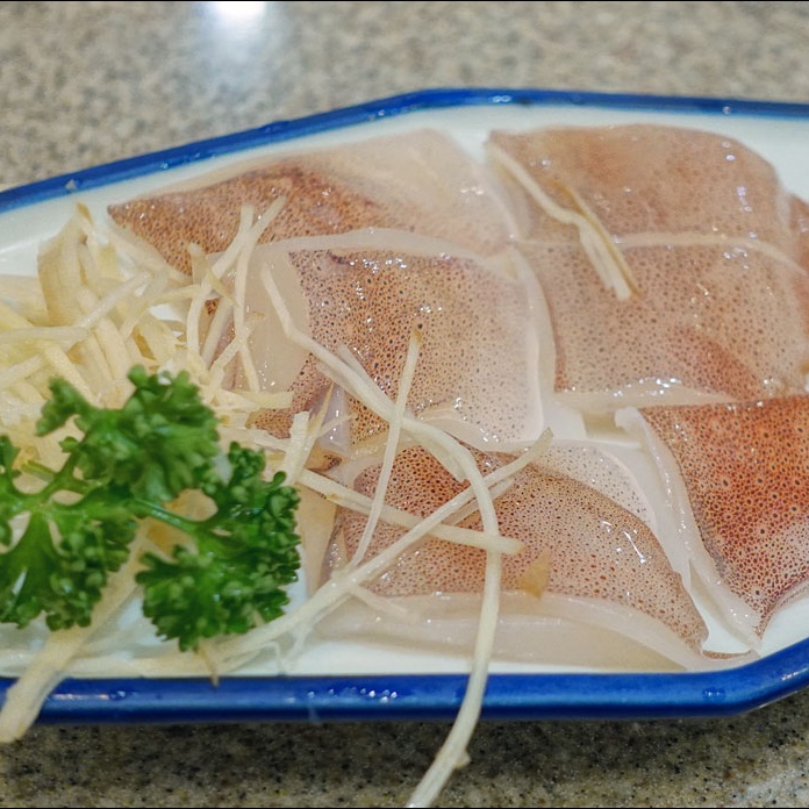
Q: Depth to the raw squid slice at pixel x=330, y=197, please. Use centimetres. Leave out the unit.
A: 24.7
Q: Depth to the spot at x=711, y=221, please. Use centimetres. Leave out the unit.
A: 26.0
Q: Depth to the curly parsley sprig, please. Use centimetres. Leave out the unit.
A: 19.1
Q: Depth to the spot at x=365, y=646, please. Use centimetres. Leave out the unit.
A: 21.1
Q: Depth to the spot at x=793, y=620, please. Use centimetres. Leave out the unit.
A: 22.4
Q: Depth to the spot at x=295, y=646, please. Use centimetres. Leave out the unit.
A: 20.5
Q: Quick check: how far is the curly parsley sprig at pixel x=109, y=510 from the raw squid slice at pixel x=330, y=197 (centimetres)? Leave out the unit.
A: 8.0
